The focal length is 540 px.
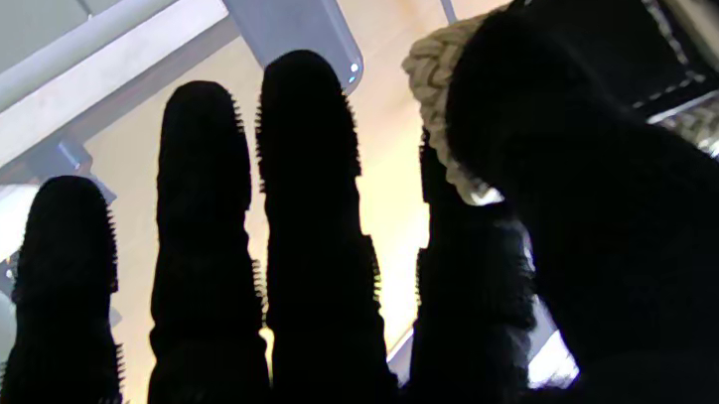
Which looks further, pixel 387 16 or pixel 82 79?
pixel 387 16

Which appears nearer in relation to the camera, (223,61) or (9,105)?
(9,105)

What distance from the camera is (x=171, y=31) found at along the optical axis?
356mm

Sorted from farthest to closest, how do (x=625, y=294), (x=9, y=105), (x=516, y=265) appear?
(x=9, y=105)
(x=516, y=265)
(x=625, y=294)

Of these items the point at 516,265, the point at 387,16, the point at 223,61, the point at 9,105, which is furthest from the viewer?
the point at 387,16

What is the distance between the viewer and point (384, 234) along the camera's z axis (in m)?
0.522

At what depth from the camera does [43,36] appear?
0.311m

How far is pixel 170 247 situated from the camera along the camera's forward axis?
112mm

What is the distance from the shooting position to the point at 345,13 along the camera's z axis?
43.9 centimetres

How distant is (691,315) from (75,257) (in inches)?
4.30

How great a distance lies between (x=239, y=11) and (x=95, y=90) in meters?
0.118

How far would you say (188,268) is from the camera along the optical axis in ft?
0.356

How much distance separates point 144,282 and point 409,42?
302mm

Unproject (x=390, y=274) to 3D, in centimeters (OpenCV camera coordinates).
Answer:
(2.8, 6.9, 53.8)

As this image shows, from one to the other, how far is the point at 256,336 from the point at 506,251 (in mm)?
55

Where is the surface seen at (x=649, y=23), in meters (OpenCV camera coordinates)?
(0.057, -0.036, 0.111)

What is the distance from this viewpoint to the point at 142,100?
355 mm

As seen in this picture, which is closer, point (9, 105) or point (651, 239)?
point (651, 239)

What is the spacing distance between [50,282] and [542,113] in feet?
0.331

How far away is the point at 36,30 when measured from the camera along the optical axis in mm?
308

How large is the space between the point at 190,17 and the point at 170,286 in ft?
0.995

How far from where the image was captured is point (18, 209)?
0.323 metres

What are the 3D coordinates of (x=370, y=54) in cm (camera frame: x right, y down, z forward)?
(0.9, -12.8, 46.4)
